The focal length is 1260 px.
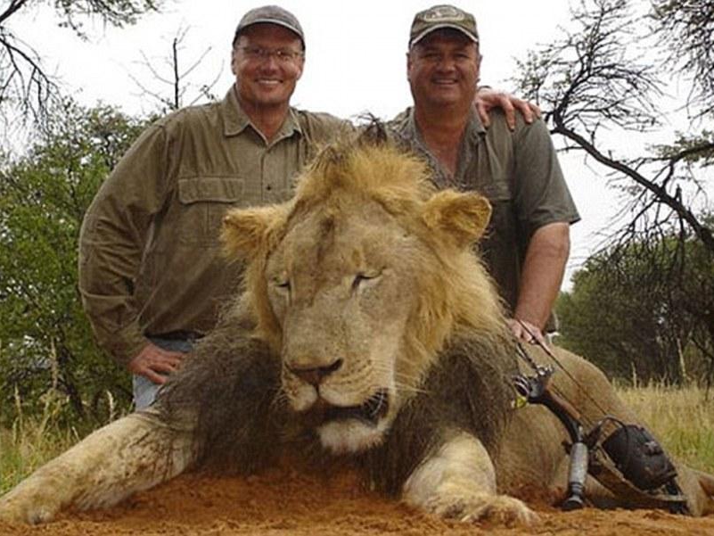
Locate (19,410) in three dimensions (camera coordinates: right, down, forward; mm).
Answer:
(-1462, 617, 5420)

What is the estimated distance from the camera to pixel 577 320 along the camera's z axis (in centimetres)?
2327

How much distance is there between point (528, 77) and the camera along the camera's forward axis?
13.9m

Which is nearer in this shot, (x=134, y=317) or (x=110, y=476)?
(x=110, y=476)

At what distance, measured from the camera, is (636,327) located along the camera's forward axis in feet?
68.9

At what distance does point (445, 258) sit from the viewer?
11.7 feet

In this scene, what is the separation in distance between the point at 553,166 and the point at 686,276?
9335 millimetres

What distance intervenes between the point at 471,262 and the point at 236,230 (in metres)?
0.70

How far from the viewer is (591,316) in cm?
2301

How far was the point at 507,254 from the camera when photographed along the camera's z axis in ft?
17.5

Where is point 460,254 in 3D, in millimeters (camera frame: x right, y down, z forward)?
(300, -39, 3645)

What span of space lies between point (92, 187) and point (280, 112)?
7.46 meters

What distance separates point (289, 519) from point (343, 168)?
1.06 m

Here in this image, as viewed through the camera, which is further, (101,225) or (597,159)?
(597,159)

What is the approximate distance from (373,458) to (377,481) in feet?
0.21

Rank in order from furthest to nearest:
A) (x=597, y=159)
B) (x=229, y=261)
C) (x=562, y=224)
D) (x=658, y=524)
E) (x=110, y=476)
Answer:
(x=597, y=159)
(x=562, y=224)
(x=229, y=261)
(x=110, y=476)
(x=658, y=524)

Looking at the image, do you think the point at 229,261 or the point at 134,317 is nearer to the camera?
the point at 229,261

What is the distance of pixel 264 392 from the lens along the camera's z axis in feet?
11.9

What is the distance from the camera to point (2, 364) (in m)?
12.4

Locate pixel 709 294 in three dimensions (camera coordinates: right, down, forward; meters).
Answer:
(3.95, 0.30, 14.14)

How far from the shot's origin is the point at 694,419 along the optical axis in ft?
25.0

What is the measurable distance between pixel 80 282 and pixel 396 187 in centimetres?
229

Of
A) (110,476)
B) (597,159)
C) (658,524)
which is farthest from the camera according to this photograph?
(597,159)
